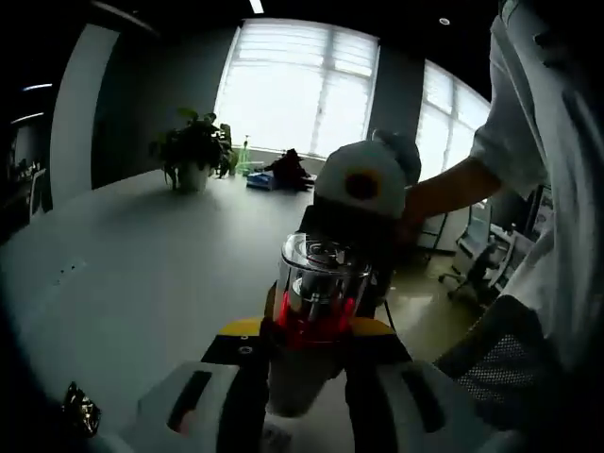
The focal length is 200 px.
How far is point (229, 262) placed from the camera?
0.358 m

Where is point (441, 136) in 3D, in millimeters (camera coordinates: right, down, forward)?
(1834, -1220, 2048)

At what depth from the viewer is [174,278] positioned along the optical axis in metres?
0.275

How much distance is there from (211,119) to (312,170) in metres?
1.524

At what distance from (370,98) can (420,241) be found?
6.612ft

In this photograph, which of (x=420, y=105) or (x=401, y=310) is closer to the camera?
(x=401, y=310)

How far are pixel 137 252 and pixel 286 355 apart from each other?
40.1 cm

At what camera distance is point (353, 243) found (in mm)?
173

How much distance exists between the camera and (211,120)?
2.421 feet

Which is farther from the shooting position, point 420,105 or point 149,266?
point 420,105

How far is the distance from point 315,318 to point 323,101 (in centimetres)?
235.1

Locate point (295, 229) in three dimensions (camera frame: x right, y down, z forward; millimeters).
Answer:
(-28, 10, 564)

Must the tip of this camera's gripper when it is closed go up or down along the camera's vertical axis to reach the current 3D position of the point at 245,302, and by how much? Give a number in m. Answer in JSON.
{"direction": "down", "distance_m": 0.063}

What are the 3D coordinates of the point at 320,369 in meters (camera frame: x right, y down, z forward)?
(0.008, 0.077, 0.087)

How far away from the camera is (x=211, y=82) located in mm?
1693

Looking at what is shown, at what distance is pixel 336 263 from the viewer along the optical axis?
0.275 feet

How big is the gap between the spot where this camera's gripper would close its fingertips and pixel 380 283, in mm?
82

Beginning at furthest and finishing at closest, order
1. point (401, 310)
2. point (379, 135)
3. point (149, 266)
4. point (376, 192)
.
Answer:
point (401, 310)
point (149, 266)
point (379, 135)
point (376, 192)

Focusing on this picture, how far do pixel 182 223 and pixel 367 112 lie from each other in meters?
2.231

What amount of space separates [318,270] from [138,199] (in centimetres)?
80.4

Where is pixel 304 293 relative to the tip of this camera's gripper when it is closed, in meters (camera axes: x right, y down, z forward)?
(0.002, -0.022, -0.043)

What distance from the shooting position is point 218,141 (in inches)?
25.76

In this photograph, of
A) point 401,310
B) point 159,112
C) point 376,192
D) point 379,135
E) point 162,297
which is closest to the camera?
point 376,192

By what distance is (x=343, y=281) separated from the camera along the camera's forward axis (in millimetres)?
81

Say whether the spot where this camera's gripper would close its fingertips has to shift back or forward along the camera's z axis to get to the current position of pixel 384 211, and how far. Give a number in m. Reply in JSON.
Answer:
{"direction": "forward", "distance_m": 0.023}

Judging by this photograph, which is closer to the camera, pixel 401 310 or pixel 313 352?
pixel 313 352

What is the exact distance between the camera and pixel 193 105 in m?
1.768
